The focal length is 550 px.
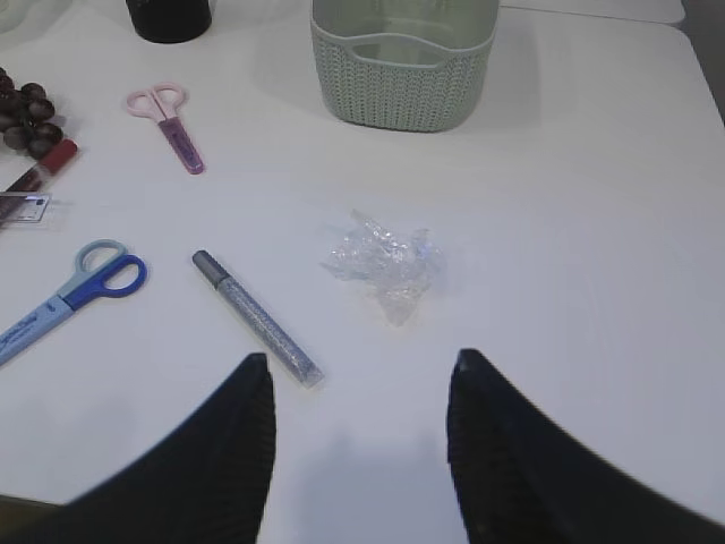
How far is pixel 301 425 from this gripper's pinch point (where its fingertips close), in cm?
23.3

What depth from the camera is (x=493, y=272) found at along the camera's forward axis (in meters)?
0.41

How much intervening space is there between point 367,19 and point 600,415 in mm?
447

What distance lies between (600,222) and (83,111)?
45.5 centimetres

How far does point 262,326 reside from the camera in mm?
365

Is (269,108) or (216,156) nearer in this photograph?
(216,156)

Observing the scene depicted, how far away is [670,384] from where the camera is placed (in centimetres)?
36.2

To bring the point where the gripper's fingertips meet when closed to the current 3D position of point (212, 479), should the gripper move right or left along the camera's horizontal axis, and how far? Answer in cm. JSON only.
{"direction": "left", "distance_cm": 1.9}

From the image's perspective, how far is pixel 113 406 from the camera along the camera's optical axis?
1.116 feet

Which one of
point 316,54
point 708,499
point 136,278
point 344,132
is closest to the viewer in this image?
point 708,499

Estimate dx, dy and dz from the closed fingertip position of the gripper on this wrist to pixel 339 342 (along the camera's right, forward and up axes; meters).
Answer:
(-0.016, 0.250, -0.036)

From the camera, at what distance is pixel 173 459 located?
0.254 ft

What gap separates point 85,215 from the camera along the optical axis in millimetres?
430

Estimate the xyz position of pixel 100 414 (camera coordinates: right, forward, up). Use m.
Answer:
(-0.159, 0.337, -0.098)

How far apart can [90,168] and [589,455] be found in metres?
0.47

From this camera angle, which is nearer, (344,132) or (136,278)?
(136,278)

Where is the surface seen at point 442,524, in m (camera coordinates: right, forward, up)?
(0.043, 0.307, -0.150)

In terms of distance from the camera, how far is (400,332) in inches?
14.86

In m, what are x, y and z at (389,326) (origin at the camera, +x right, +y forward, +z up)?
(0.017, 0.380, -0.052)

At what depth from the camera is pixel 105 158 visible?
46.8 cm

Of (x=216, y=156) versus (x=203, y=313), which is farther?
(x=216, y=156)

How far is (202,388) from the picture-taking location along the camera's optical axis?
1.146ft

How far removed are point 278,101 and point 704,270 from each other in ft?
1.25

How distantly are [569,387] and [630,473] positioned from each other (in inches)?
2.28

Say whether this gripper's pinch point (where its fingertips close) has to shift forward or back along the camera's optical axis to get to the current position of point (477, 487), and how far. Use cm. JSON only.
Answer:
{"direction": "back", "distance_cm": 2.3}

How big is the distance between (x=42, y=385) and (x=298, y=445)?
16.4 cm

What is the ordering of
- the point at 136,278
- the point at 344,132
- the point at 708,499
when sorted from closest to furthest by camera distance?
the point at 708,499 → the point at 136,278 → the point at 344,132
